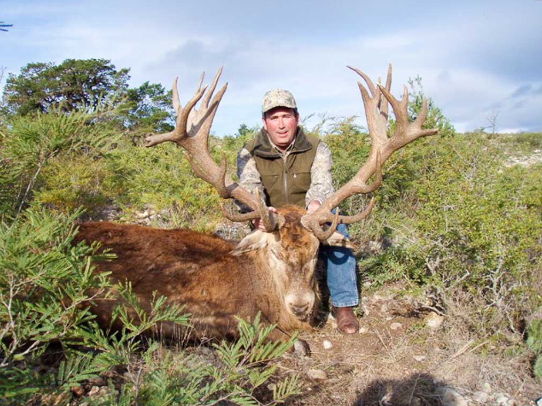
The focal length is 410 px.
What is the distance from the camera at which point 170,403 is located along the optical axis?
6.93 ft

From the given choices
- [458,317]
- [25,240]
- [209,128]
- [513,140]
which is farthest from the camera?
[513,140]

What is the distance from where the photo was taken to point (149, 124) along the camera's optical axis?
702 inches

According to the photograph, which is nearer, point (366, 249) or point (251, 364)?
point (251, 364)

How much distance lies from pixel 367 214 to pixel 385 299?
1392 mm

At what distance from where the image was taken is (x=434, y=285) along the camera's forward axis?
14.0 feet

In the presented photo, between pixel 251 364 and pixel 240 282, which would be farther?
pixel 240 282

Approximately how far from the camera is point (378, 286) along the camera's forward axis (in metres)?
5.47

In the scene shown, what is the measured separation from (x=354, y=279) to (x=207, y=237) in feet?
6.00

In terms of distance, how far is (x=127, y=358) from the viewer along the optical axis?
220 centimetres

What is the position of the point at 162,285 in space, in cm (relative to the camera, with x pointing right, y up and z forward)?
(-104, -78, 393)

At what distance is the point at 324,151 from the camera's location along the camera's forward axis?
5.60m

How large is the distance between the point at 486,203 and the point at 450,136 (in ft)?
16.7

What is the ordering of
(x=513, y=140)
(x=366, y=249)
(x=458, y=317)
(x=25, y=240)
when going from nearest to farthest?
1. (x=25, y=240)
2. (x=458, y=317)
3. (x=366, y=249)
4. (x=513, y=140)

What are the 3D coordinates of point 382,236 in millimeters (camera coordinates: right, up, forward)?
(1875, -565, 6921)

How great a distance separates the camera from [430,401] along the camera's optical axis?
10.5 ft

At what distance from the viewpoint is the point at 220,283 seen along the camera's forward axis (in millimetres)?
4190

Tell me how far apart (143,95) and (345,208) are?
18.4 m

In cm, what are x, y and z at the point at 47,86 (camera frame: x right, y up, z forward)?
(-999, 521, 1842)

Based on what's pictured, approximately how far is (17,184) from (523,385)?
495 centimetres

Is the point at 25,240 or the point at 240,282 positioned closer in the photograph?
the point at 25,240

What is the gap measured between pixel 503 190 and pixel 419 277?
1429mm

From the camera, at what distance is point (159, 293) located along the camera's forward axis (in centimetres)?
386
